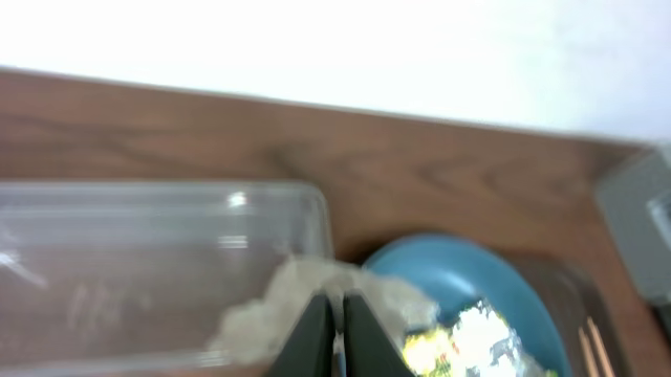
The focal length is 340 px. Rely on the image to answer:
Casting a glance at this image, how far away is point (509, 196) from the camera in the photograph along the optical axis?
1.479 ft

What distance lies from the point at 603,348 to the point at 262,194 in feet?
1.269

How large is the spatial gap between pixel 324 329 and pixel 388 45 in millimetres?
399

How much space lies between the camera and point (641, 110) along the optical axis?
49.3 cm

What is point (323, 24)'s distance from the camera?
387mm

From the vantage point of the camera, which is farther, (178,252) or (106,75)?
(106,75)

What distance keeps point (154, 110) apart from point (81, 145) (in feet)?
0.295

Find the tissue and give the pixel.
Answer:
[299,298]

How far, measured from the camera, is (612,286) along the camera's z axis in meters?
0.403

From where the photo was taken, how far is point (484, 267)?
1.120 feet

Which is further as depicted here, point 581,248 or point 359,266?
point 581,248

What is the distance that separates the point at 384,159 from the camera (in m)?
0.448

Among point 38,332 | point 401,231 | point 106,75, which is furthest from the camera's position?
point 106,75

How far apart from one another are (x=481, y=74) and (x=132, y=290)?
46.8 cm

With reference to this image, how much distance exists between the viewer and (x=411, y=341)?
30.7 centimetres

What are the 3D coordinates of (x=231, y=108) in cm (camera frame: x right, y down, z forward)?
(-14.2, -10.7, 45.2)

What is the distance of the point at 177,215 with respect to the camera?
349 millimetres

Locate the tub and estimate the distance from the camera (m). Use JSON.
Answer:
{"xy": [136, 262], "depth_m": 0.325}

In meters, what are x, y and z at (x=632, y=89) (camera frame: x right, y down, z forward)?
(0.404, -0.137, 0.462)
